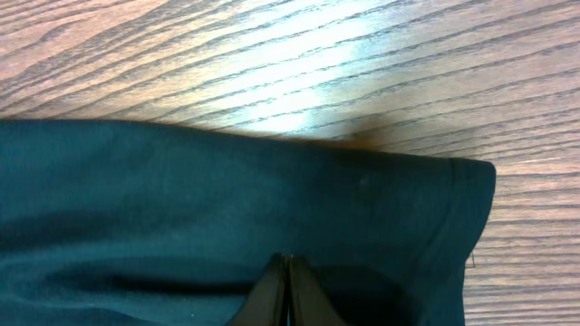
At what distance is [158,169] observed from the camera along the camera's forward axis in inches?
6.55

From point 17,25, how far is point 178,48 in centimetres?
10.6

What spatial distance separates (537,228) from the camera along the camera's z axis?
6.20 inches

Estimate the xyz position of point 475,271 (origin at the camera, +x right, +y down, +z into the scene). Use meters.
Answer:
(0.108, 0.063, 0.168)

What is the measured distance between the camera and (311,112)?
0.163 metres

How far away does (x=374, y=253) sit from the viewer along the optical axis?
15.9 centimetres

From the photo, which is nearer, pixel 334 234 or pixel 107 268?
pixel 334 234

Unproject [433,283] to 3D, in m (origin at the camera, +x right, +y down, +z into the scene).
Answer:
(0.079, 0.066, 0.157)

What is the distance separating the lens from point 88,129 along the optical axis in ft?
0.564

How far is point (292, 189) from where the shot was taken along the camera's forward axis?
15.6 centimetres

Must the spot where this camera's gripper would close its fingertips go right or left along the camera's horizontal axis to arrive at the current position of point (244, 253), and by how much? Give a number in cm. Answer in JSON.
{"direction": "left", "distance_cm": 2.5}

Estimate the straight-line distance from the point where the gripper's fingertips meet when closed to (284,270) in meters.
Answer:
0.017

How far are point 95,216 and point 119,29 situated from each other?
113mm

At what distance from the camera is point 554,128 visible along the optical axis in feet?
0.479

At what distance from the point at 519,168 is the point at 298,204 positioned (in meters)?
0.117

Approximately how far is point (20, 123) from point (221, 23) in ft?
0.457

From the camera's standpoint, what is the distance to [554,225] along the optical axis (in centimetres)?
15.6

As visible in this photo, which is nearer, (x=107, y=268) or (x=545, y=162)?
(x=545, y=162)

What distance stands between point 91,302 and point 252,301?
180mm

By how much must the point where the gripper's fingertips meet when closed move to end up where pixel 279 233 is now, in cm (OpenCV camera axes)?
(-0.4, 0.5, 6.8)

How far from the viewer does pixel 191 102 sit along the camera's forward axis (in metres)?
0.173

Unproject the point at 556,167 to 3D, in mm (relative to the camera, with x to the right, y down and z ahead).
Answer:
(138, 3, 150)

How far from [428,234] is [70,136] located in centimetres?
20.8

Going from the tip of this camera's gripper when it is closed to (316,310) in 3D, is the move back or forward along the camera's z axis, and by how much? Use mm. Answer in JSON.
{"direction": "back", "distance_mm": 36}
